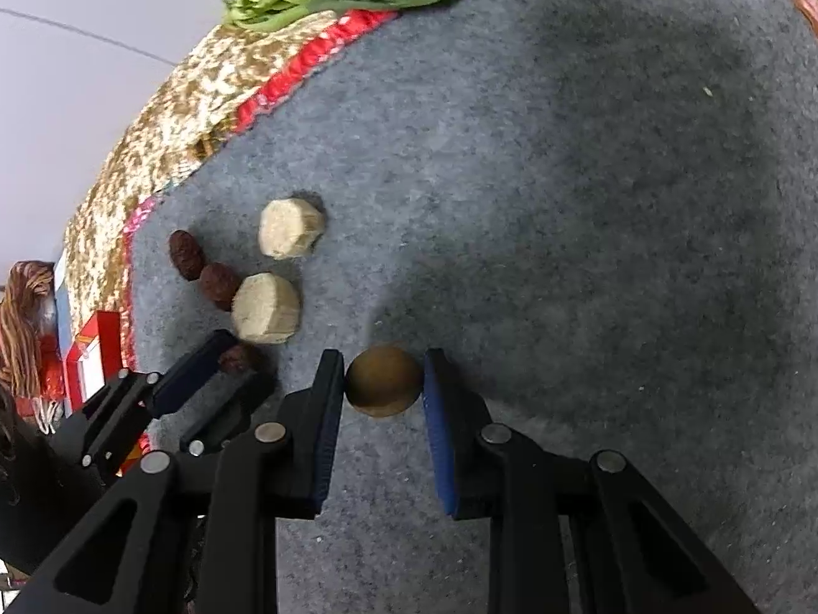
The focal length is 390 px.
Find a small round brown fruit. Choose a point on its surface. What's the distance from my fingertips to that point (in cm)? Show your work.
Where the fingertips would meet: pixel (383, 373), depth ≈ 12.9 cm
Small round brown fruit: pixel (385, 382), depth ≈ 11.7 cm
Forward = object depth − fingertip depth = 11.7 − 12.9 = -1.2 cm
Right of the fingertips ≈ 0.1 cm
Down from the fingertips ≈ 0.0 cm
Total distance = √(forward² + right² + down²) = √((-1.2)² + 0.1² + 0.0²) = 1.2 cm
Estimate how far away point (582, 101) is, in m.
0.090
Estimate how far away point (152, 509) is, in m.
0.051
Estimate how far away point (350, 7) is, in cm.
11.6
